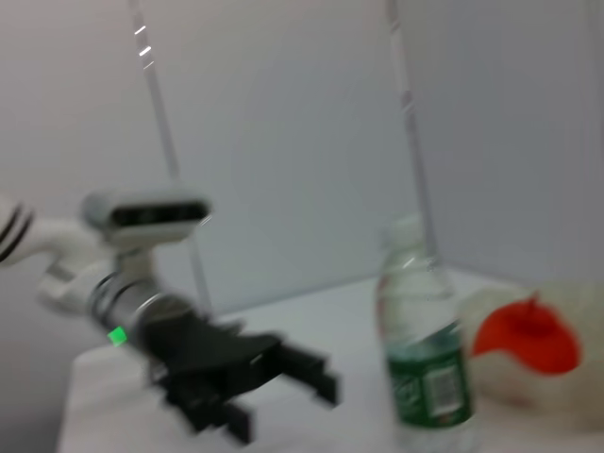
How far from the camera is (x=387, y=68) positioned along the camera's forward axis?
954 mm

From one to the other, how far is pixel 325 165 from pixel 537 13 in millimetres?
390

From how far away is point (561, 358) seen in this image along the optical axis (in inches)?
18.21

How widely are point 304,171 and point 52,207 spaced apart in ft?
1.238

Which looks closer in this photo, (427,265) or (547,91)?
(427,265)

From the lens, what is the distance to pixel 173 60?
84.5cm

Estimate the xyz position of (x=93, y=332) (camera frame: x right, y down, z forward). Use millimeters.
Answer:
(-314, 154, 844)

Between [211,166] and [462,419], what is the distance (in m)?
0.590

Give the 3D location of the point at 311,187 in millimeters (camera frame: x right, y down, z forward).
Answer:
(6, -66, 934)

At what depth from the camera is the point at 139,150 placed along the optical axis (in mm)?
842

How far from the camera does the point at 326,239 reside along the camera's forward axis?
37.48 inches

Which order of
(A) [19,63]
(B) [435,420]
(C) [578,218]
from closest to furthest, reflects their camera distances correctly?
(B) [435,420] < (C) [578,218] < (A) [19,63]

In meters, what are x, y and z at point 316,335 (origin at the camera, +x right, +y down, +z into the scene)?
(0.010, 0.138, 0.729)

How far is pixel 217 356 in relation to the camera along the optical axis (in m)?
0.402

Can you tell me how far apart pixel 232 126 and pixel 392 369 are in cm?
56.7

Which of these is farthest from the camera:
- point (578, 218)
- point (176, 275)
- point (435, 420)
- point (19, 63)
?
point (176, 275)

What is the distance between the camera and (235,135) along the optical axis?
0.886m

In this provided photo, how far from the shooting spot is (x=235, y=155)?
889 millimetres

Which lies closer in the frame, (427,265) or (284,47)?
(427,265)

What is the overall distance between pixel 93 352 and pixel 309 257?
355 mm

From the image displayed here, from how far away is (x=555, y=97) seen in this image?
2.171 ft

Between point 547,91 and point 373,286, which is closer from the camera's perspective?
point 547,91

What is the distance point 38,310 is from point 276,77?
0.492m
